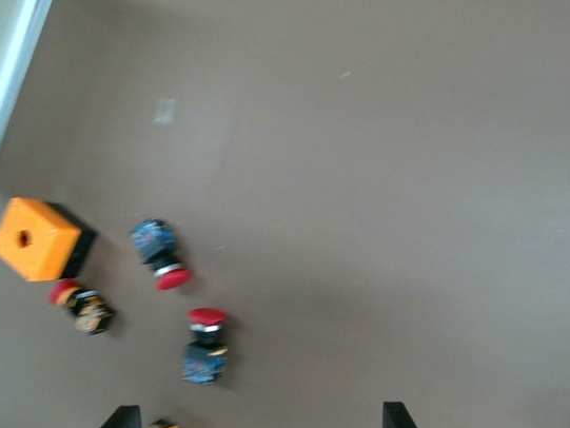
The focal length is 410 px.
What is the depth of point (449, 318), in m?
0.384
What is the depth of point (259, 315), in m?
0.446
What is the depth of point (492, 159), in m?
0.370
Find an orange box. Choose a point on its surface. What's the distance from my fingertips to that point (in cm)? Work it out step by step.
Where the fingertips would meet: at (264, 412), depth ~ 16.4 cm
Orange box: at (44, 242), depth ~ 46.3 cm
Forward = object depth - fingertip depth = 46.3 - 16.4 = 29.9 cm
Right of the fingertips ~ -27.0 cm
Down from the fingertips ~ -7.9 cm
Distance = sqrt(forward**2 + right**2 + down**2) = sqrt(29.9**2 + (-27.0)**2 + (-7.9)**2) = 41.1 cm
